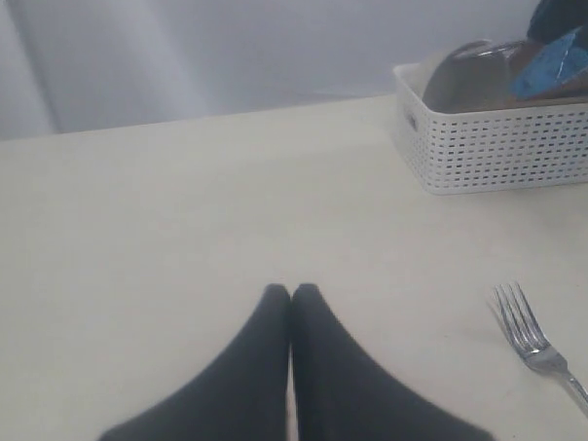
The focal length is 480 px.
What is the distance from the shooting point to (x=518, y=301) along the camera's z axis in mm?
363

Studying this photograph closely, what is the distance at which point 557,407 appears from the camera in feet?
0.97

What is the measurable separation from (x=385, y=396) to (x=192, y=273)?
1.174 ft

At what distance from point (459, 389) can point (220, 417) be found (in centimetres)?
28.5

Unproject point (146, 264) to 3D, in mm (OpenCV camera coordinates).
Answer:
(-130, 38, 426)

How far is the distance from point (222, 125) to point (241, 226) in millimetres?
237

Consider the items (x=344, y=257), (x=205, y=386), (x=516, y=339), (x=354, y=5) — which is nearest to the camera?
(x=205, y=386)

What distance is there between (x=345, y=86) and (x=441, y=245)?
0.41 metres

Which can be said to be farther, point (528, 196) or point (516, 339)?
point (528, 196)

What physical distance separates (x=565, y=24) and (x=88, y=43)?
2.022ft

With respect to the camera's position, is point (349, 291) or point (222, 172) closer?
point (349, 291)

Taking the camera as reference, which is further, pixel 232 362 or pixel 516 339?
pixel 516 339

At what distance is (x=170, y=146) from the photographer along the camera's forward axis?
0.61 metres

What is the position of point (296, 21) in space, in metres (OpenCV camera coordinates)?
(0.004, -0.295, 0.703)

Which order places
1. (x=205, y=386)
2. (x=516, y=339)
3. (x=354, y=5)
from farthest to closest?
(x=354, y=5), (x=516, y=339), (x=205, y=386)

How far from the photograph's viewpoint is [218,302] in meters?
0.38

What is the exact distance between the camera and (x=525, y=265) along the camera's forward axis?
0.40 meters

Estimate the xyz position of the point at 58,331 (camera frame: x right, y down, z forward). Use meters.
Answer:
(-0.178, 0.084, 0.371)

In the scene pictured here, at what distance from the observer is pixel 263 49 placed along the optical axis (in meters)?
0.72

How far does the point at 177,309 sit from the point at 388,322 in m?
0.16

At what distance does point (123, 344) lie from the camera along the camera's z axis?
0.35 meters

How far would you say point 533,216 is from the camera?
1.472ft

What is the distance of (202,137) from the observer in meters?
0.62
